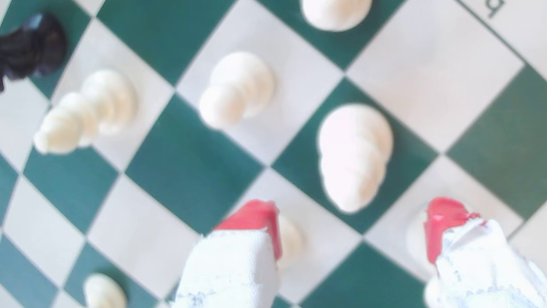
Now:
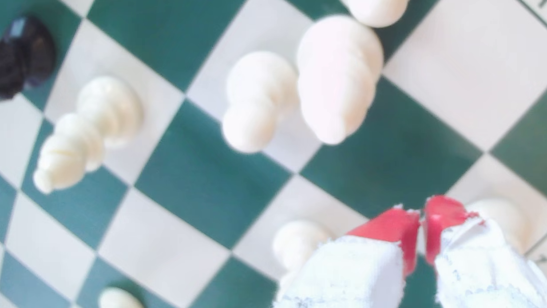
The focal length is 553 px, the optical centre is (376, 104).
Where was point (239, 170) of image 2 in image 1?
[218, 162]
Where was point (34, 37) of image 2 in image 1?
[49, 32]
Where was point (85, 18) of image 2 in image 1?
[94, 17]
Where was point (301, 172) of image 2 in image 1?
[272, 165]
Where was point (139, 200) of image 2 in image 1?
[128, 187]
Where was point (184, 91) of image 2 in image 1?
[174, 85]
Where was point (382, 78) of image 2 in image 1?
[345, 79]
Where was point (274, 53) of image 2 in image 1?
[253, 53]
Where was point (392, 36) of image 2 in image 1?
[354, 42]
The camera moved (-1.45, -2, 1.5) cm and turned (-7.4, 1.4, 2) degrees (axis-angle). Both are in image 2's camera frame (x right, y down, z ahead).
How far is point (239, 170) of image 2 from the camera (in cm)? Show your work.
Match in image 1: (218, 162)
Lens distortion: too large to triangulate
Estimated depth ≈ 14.9 cm
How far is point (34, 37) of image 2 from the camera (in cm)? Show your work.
Match in image 1: (49, 32)
Lens distortion: too large to triangulate
Estimated depth ≈ 12.4 cm
